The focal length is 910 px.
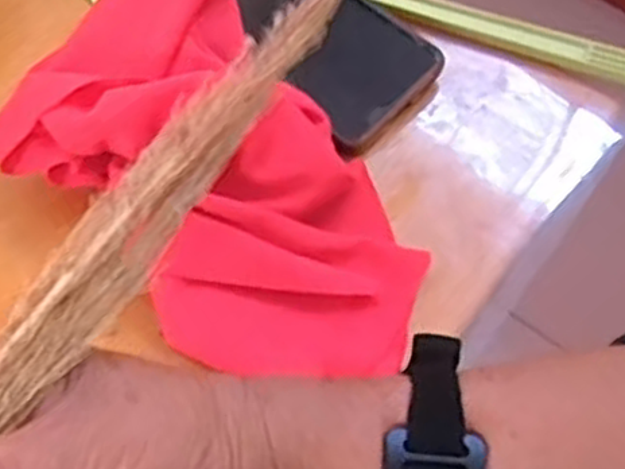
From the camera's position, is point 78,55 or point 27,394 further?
point 78,55

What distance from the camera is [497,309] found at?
44.2cm

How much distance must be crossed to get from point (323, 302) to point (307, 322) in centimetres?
1.2

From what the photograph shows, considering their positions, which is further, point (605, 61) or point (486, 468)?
point (605, 61)

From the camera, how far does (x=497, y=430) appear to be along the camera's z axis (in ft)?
1.044

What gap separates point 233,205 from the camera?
41.3 cm

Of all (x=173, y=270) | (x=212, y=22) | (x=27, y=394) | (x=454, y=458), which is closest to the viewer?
(x=27, y=394)

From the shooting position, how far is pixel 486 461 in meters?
0.317

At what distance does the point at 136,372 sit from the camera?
0.303m

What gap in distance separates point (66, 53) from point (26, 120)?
0.133 feet

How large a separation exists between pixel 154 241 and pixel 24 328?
51mm

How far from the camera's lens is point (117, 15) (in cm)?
44.2

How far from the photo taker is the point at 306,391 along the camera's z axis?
1.056ft

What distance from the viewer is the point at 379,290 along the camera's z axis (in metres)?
0.427

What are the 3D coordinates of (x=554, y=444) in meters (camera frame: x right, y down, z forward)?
(0.084, 0.073, 0.314)

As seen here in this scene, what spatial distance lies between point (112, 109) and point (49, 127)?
0.029 meters

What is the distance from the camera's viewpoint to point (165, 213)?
0.305 m

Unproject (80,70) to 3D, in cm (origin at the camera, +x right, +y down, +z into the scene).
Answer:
(-11.0, -7.7, 43.0)

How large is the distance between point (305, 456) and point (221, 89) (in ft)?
0.421

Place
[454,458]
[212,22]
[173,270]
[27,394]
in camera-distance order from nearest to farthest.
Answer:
[27,394]
[454,458]
[173,270]
[212,22]

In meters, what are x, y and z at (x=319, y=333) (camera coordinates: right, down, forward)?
(0.003, 0.045, 0.415)
